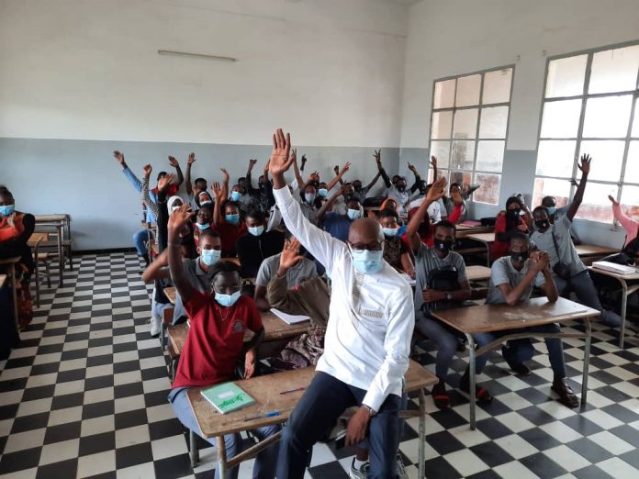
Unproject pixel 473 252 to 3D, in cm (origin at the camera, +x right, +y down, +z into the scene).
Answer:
(218, 19, 645)

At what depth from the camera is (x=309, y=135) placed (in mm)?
8945

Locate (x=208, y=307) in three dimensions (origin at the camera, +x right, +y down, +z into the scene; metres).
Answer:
(-0.58, 0.36, 2.38)

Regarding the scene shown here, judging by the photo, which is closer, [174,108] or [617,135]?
[617,135]

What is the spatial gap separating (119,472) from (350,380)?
1488mm

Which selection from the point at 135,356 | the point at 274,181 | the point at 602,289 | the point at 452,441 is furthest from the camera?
the point at 602,289

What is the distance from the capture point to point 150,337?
4.36 metres

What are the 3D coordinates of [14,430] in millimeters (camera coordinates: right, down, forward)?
(-1915, 1201, 2852)

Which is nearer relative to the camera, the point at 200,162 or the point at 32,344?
the point at 32,344

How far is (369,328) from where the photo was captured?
2.01 m

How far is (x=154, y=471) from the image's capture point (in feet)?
8.27

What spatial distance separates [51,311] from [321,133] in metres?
5.83

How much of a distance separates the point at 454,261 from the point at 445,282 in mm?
177

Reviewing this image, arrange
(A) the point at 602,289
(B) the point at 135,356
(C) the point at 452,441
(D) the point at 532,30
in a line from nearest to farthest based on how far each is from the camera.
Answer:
(C) the point at 452,441, (B) the point at 135,356, (A) the point at 602,289, (D) the point at 532,30

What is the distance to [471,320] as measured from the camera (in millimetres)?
2975

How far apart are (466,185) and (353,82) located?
3137mm

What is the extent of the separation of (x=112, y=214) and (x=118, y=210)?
0.39 ft

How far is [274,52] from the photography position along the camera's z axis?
332 inches

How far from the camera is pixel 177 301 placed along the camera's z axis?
2.90 metres

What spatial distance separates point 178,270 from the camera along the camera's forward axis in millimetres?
2305

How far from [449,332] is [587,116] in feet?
14.4

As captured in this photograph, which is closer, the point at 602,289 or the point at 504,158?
the point at 602,289

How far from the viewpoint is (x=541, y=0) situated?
6477 millimetres
